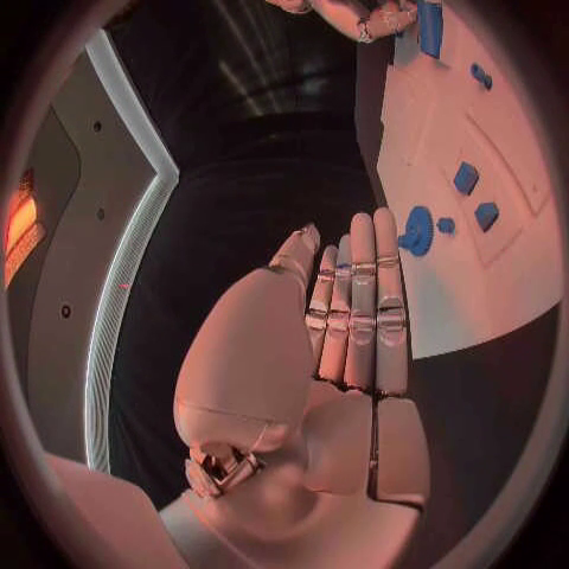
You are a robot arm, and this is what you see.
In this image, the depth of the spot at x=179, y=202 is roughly 124.9 centimeters.
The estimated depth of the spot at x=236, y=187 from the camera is 107.5 centimeters.
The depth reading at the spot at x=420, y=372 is 19.0 centimeters.
